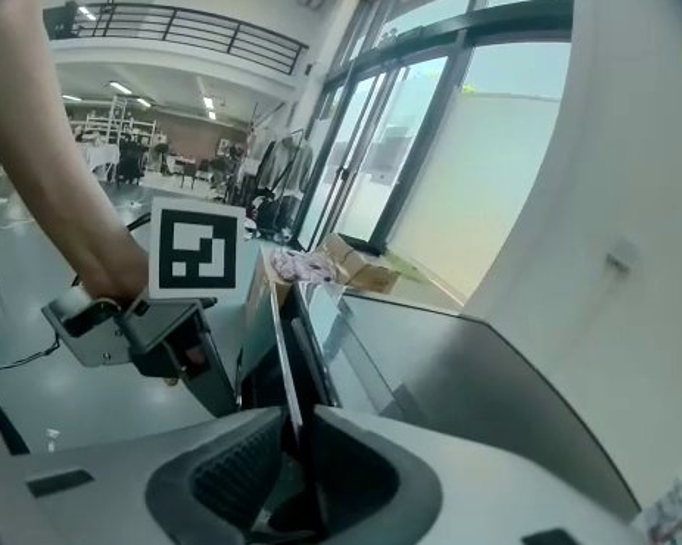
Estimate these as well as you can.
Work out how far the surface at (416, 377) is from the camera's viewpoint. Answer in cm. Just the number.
16.1
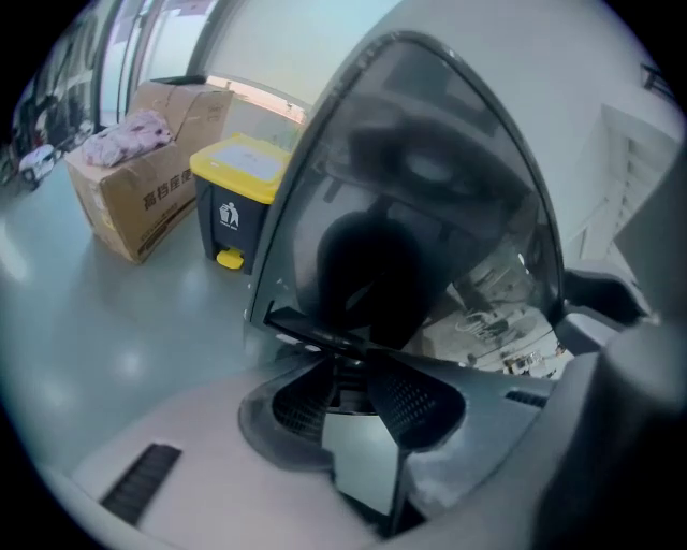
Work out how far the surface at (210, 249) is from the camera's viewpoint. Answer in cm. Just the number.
62.6
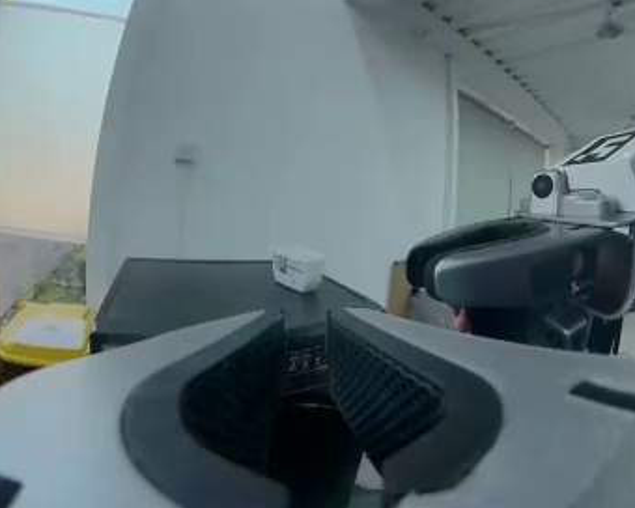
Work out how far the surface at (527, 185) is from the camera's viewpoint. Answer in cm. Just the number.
355.5
